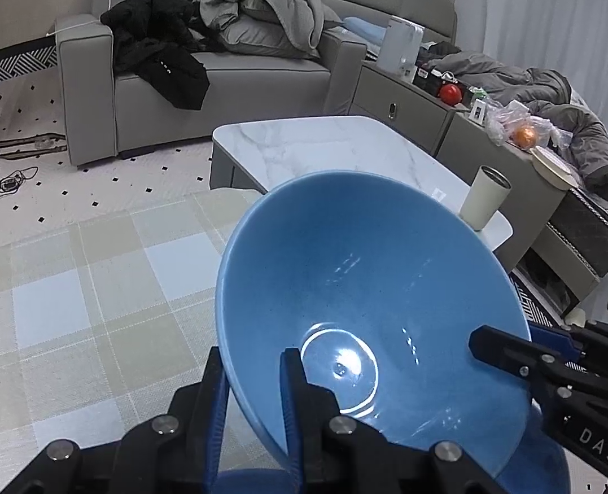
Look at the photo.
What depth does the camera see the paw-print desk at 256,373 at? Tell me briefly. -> I don't see the paw-print desk anywhere in the frame.
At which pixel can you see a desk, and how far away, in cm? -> 1,332, 26.4 centimetres
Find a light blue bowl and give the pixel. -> 367,302
